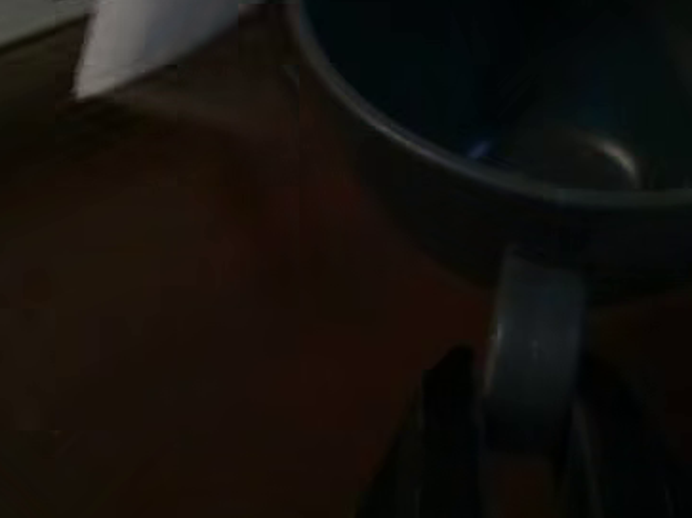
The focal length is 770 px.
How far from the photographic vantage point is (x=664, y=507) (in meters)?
0.072

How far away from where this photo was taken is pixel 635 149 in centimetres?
15.6

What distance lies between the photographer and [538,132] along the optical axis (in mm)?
163

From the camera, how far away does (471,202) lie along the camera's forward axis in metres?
0.091

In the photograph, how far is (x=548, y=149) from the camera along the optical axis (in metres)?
0.162

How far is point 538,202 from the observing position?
3.38 inches

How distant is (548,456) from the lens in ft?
0.295

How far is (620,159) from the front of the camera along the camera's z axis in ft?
0.516

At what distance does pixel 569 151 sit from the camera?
161 mm
